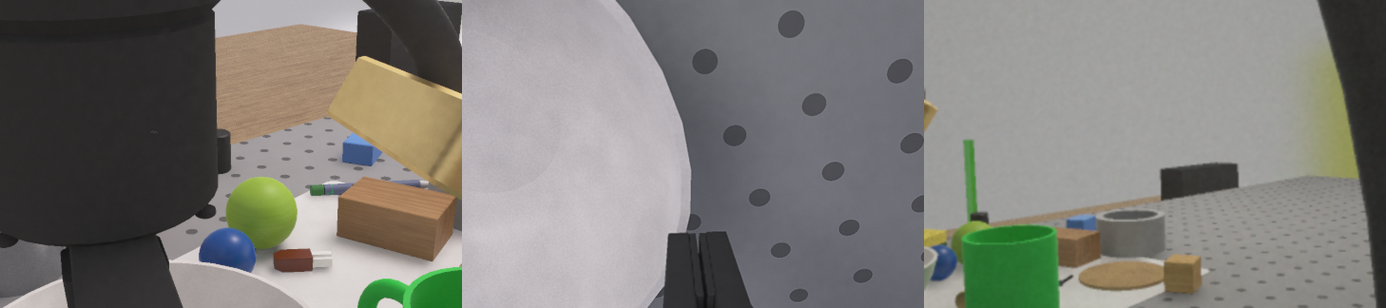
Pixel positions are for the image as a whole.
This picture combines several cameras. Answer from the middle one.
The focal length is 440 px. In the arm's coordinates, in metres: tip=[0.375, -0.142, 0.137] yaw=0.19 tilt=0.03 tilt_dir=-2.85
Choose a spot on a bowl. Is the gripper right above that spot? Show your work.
Bowl: at (503, 181)
Spot straight below the gripper: (687, 143)
Error right in the picture ~ -0.083 m
Error up in the picture ~ -0.015 m
Picture right, in the arm's axes = (cos(yaw), sin(yaw)) = (cos(0.19), sin(0.19)) = (0.982, 0.189)
Picture up, in the arm's axes = (-sin(yaw), cos(yaw)) = (-0.189, 0.982)
Move = error right * picture right + error up * picture up = -0.083 * (0.982, 0.189) + (-0.015) * (-0.189, 0.982) = (-0.079, -0.030) m
Goal = tip + move = (0.375, -0.142) + (-0.079, -0.030) = (0.296, -0.172) m
Distance to move = sqrt((-0.079)**2 + (-0.030)**2) = 0.085 m
Lined up (within 0.02 m)? 0.085 >= 0.02, so no
